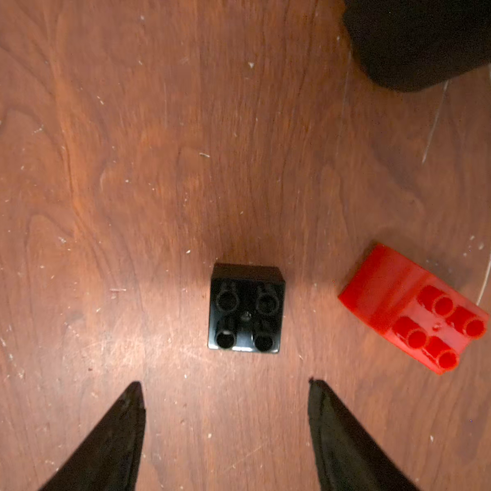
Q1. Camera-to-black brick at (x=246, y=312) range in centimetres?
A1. Depth: 11.9 cm.

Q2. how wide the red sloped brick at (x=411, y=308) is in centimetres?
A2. It measures about 3.2 cm.

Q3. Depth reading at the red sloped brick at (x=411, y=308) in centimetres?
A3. The red sloped brick at (x=411, y=308) sits about 11.9 cm away.

